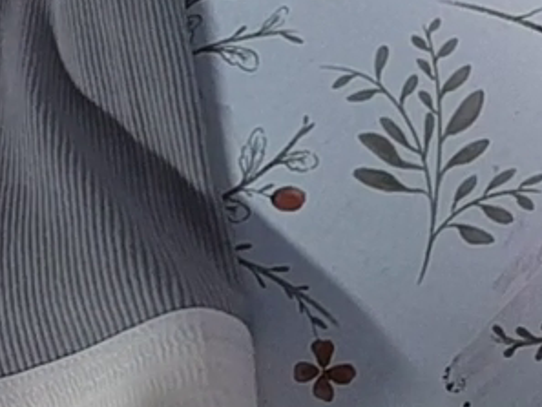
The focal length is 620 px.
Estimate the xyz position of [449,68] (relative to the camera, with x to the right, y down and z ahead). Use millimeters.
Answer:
(39, -29, 129)

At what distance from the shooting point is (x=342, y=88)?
0.138m

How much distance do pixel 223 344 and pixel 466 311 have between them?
48mm

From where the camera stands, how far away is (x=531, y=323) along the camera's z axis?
11.3 centimetres

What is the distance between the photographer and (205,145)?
14.9 cm

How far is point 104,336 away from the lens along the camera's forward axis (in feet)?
0.388

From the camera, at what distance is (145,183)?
0.457ft

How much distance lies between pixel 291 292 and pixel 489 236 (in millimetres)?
44

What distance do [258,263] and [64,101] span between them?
0.207 feet

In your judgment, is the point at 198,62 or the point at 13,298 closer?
the point at 13,298

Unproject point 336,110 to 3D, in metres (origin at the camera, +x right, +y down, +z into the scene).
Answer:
(0.015, -0.021, 0.137)

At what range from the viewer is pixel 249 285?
13.9cm

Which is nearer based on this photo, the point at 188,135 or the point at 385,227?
the point at 385,227

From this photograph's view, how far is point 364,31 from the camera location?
0.138m

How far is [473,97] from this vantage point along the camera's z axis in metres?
0.125

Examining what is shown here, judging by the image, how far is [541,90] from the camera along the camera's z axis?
12.0cm

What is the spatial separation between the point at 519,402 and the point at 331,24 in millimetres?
94

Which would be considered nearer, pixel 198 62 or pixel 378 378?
pixel 378 378

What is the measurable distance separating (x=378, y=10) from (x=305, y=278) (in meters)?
0.063

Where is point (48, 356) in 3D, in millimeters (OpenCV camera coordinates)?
(-46, 32, 120)

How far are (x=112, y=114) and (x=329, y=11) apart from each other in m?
0.058
